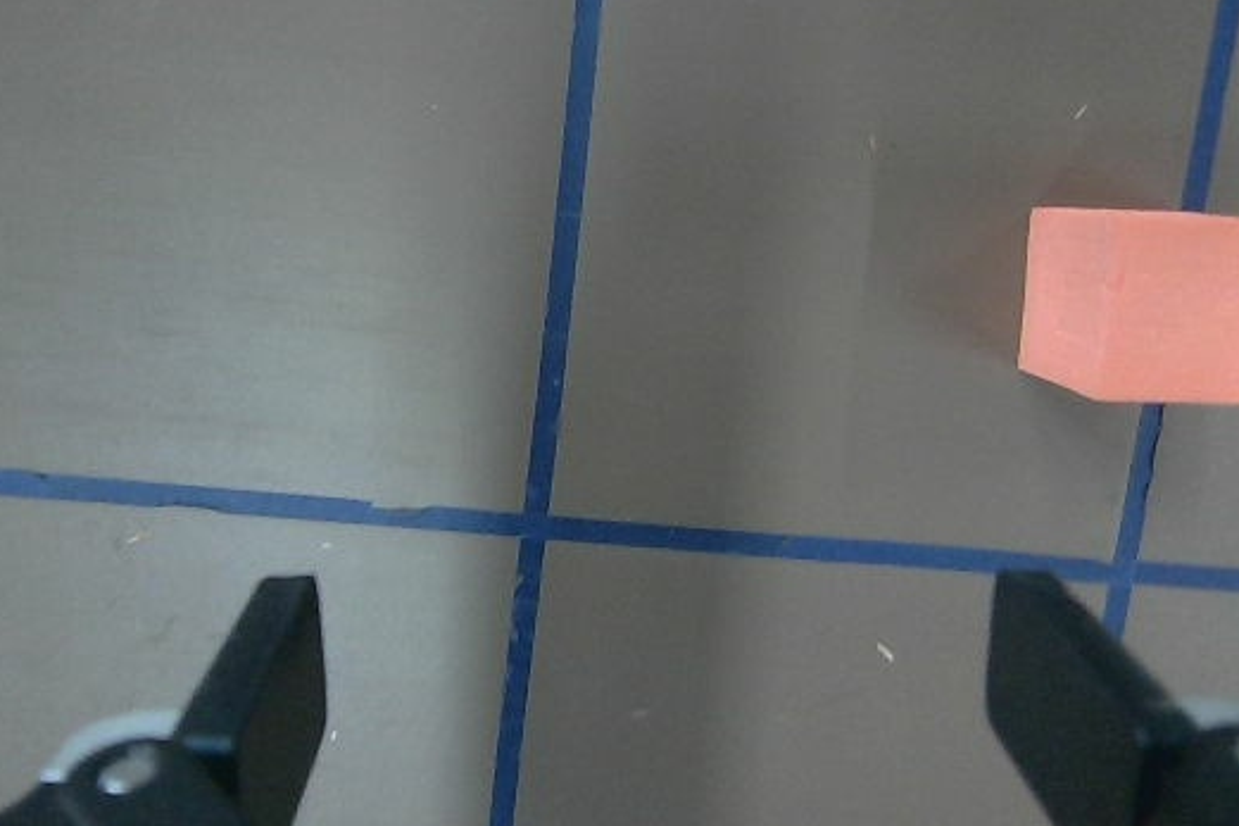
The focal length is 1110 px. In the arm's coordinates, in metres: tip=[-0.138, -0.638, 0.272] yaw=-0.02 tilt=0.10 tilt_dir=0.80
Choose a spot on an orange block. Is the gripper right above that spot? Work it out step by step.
Orange block: pixel (1149, 305)
Where the gripper would land: (573, 333)
Offset right in the picture ≈ 0.193 m
Offset up in the picture ≈ 0.013 m
Picture right, in the arm's axes = (cos(yaw), sin(yaw)) = (cos(-0.02), sin(-0.02)) = (1.000, -0.020)
Picture up, in the arm's axes = (-sin(yaw), cos(yaw)) = (0.020, 1.000)
Move = offset right × picture right + offset up × picture up = 0.193 × (1.000, -0.020) + 0.013 × (0.020, 1.000) = (0.193, 0.009) m
Target = tip + move = (-0.138, -0.638) + (0.193, 0.009) = (0.055, -0.629) m
Length of the move = √(0.193² + 0.009²) = 0.193 m
Lined up (within 0.02 m)? 0.193 ≥ 0.02, so no
